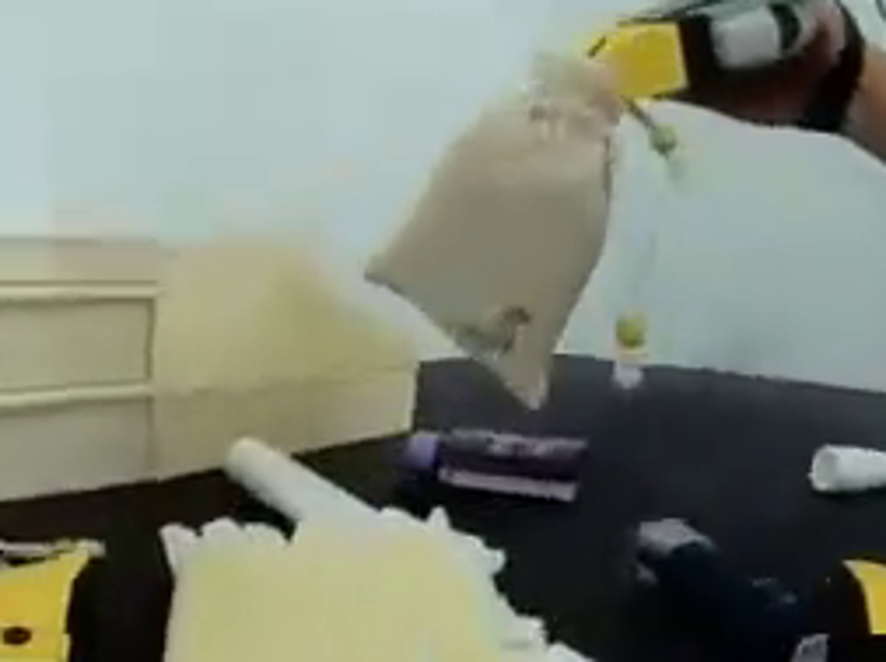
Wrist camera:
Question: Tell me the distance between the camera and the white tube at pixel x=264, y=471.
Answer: 39 cm

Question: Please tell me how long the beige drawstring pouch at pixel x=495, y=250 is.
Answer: 11 cm

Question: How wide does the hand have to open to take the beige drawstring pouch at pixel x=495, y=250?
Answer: 7 cm

